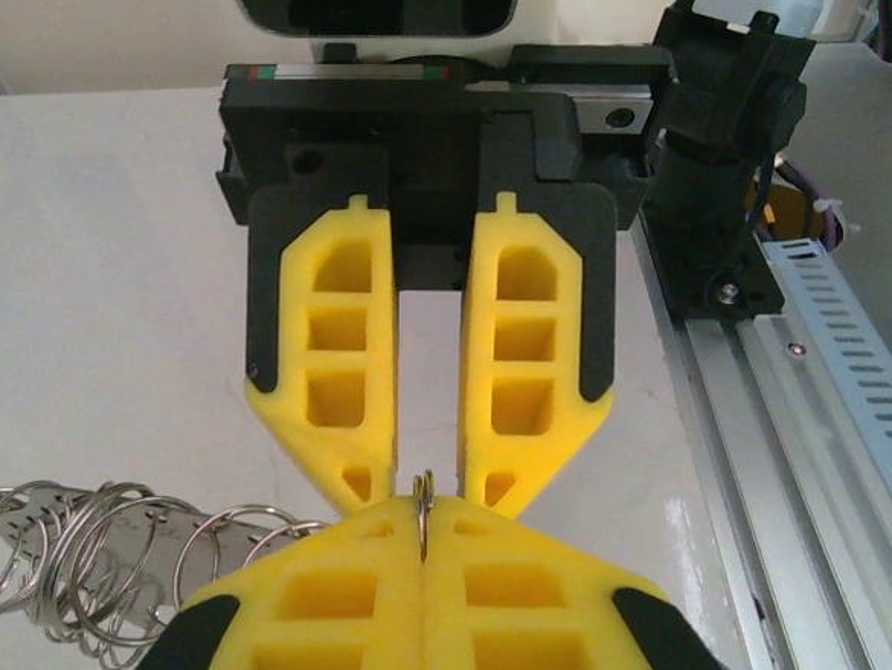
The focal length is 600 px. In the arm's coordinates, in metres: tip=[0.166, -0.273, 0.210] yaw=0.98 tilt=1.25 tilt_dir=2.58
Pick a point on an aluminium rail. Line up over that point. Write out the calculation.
Aluminium rail: pixel (760, 414)
Where the gripper would land: below the picture
Offset right in the picture ~ 0.168 m
Offset up in the picture ~ 0.151 m
Picture right, in the arm's axes = (cos(yaw), sin(yaw)) = (cos(0.98), sin(0.98)) = (0.557, 0.830)
Picture up, in the arm's axes = (-sin(yaw), cos(yaw)) = (-0.830, 0.557)
Move = offset right * picture right + offset up * picture up = 0.168 * (0.557, 0.830) + 0.151 * (-0.830, 0.557) = (-0.032, 0.224) m
Goal = tip + move = (0.166, -0.273) + (-0.032, 0.224) = (0.134, -0.049) m
Distance to move = sqrt((-0.032)**2 + 0.224**2) = 0.226 m
Already lined up (within 0.02 m)? 0.226 >= 0.02, so no
